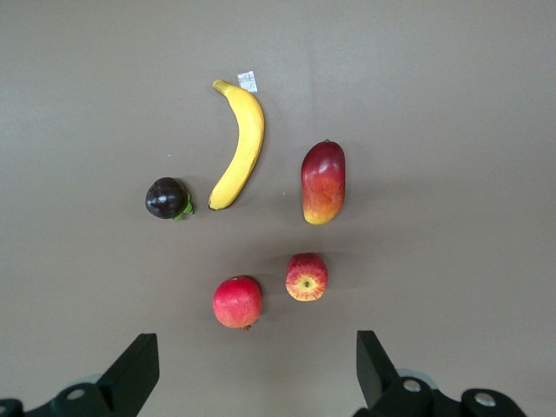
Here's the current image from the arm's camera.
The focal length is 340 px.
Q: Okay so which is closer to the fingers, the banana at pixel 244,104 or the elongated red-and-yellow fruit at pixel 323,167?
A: elongated red-and-yellow fruit
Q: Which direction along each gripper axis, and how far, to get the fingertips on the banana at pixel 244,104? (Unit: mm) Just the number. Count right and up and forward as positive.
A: (-41, 185, 321)
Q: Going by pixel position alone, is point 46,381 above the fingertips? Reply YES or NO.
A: NO
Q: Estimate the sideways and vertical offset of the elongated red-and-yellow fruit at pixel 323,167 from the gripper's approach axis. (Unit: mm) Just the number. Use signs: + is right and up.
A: (68, 97)
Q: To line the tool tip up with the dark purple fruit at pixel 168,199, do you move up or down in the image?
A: up
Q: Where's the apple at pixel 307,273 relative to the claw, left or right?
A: right
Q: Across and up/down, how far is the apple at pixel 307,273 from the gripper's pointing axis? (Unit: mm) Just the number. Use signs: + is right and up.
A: (49, -55)
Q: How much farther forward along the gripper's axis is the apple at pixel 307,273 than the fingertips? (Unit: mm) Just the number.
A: 324
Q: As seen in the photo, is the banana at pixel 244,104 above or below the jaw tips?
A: above
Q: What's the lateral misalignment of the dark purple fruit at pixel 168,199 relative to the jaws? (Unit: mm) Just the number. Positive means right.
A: -153
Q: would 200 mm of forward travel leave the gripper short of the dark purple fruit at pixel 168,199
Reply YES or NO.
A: YES
